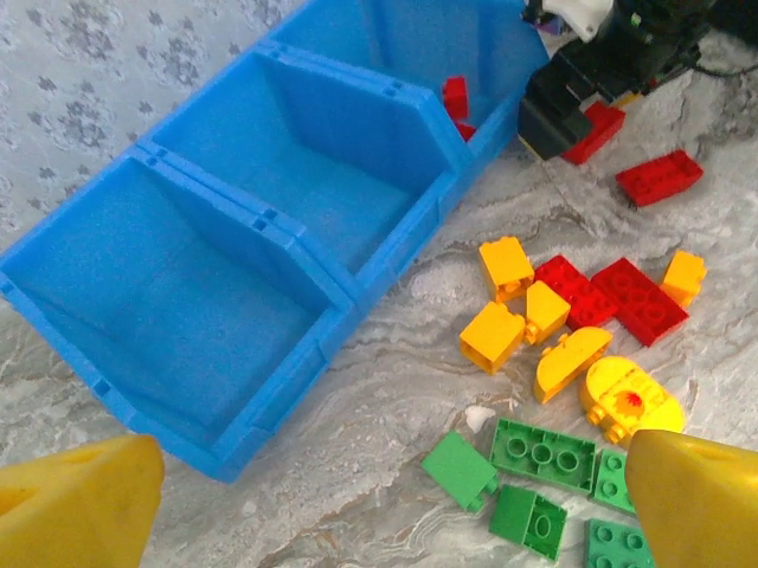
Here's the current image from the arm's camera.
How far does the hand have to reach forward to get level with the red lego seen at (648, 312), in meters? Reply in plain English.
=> 0.230 metres from the fingertips.
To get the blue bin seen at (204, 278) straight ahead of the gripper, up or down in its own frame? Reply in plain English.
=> In the gripper frame, pointing straight at the blue bin seen at (204, 278) requires the gripper to move down.
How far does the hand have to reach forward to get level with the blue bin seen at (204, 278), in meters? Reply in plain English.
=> 0.334 metres from the fingertips.
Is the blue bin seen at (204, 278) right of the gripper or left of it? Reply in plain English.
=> Going by the photo, left.
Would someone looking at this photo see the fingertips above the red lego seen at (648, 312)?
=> No.
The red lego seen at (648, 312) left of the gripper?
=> no
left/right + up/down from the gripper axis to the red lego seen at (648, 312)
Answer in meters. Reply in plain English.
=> The gripper should go 0.189 metres to the right and 0.093 metres down.
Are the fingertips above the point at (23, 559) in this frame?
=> Yes.
